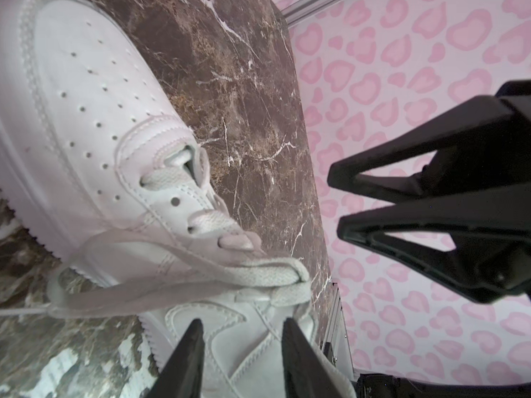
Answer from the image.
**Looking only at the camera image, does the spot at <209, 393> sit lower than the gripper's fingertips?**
yes

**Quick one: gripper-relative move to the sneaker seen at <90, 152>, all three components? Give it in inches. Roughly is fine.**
left by 2 in, up by 2 in, forward by 1 in

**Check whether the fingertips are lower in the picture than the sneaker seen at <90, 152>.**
yes

